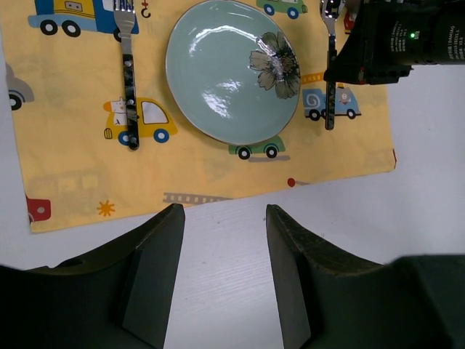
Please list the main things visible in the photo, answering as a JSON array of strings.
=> ["yellow placemat with vehicle pictures", "light-coloured plate with a flower design", "two utensils with dark handles", "black gripper fingers", "black mechanical part at the upper right", "white surface"]
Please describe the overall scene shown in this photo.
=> A yellow mat printed with cartoon vehicles lies on a white surface, with a pale plate and dark-handled utensils upon it. Two black gripper fingers extend from the bottom of the view, and another black mechanical device reaches in from the upper right beside one of the utensils.
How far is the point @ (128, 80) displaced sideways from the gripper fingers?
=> left by 4.8 in
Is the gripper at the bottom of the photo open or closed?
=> The gripper is open.
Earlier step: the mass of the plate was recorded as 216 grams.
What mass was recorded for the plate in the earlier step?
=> The recorded mass of the plate was 216 grams.
